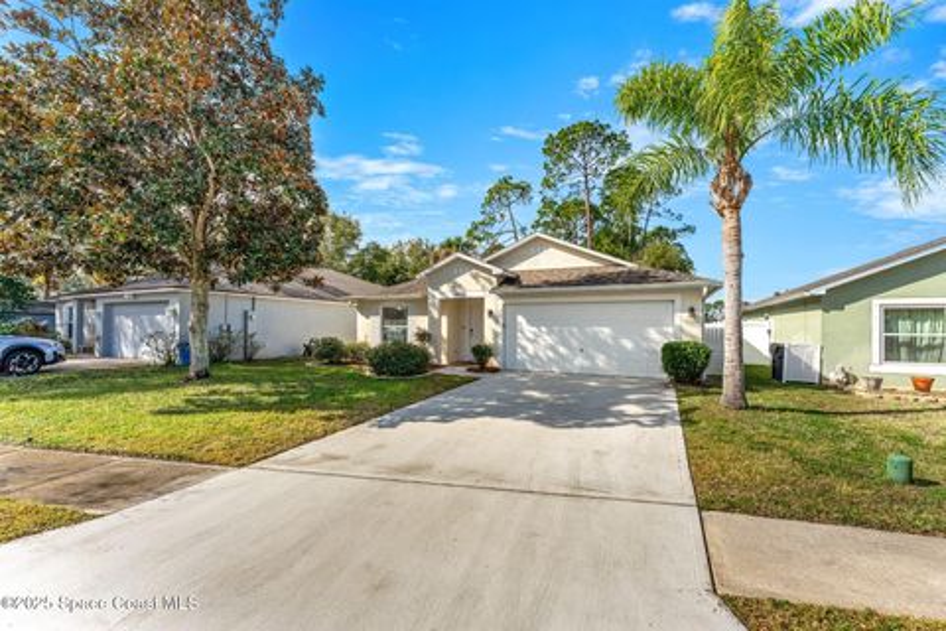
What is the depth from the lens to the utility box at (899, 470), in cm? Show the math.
Edge pixels: (899, 453), (899, 484)
True span across the line of sight ~ 35.9 cm
Apparent span = 484 - 453 = 31 px
Focal length ~ 450 px
Distance from the camera = focal length * true span / apparent span = 450 * 35.9 / 31 = 521.1 cm
